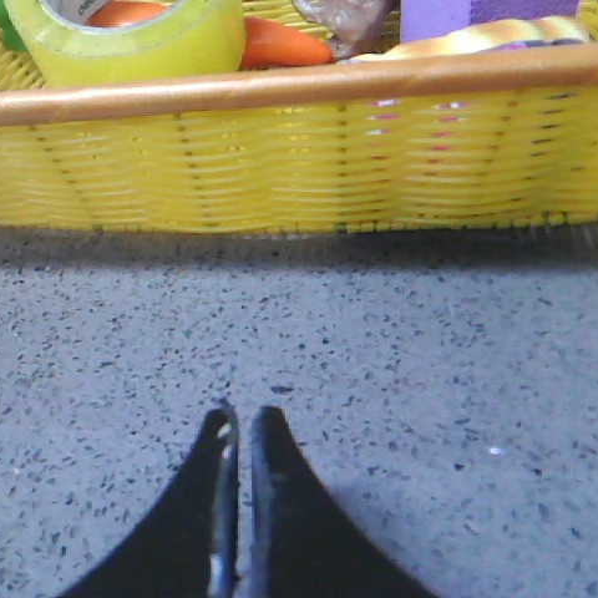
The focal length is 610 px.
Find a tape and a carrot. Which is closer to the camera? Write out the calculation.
Tape: pixel (197, 37), depth ≈ 27.5 cm
Carrot: pixel (274, 44), depth ≈ 32.7 cm
Comparison: 27.5 < 32.7
Closer to the camera: tape
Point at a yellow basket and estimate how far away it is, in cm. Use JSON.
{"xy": [501, 137], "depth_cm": 16.5}
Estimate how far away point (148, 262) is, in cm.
22.9
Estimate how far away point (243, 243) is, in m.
0.231
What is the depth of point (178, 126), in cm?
17.1
